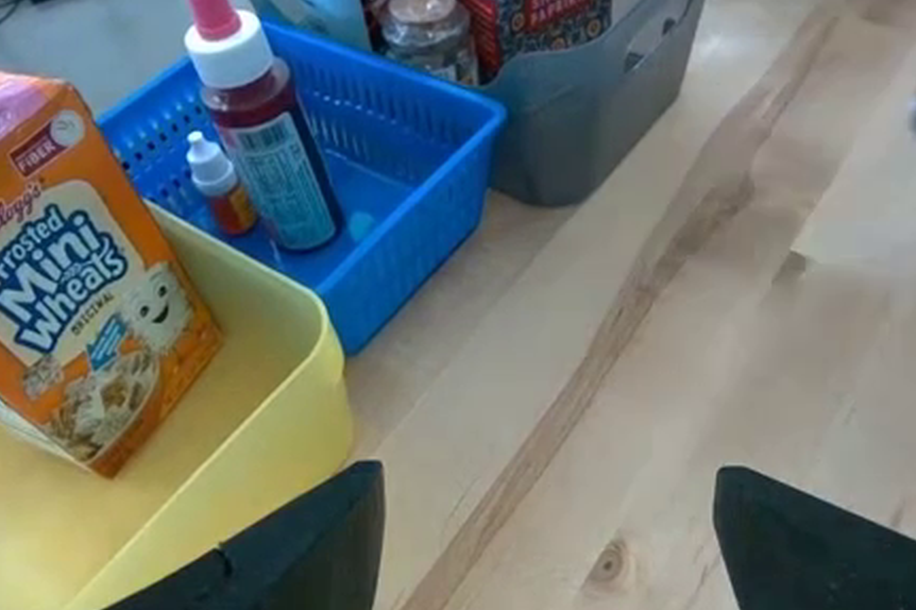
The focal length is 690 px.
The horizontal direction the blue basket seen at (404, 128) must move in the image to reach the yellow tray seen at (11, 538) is left.
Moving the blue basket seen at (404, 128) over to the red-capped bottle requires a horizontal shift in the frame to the left.
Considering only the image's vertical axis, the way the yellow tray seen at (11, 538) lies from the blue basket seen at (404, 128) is down.
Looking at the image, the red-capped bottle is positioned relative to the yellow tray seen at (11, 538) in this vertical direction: up.
